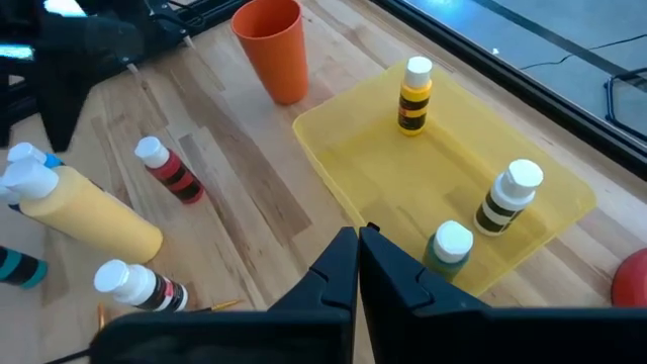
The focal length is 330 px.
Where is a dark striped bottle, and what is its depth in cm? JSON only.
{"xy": [511, 195], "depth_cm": 27.6}
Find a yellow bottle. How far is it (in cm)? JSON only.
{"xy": [64, 201], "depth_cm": 26.7}
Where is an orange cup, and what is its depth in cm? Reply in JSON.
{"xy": [266, 20], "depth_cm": 42.5}
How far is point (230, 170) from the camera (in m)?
0.431
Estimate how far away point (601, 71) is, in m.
1.533
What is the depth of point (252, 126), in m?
0.468
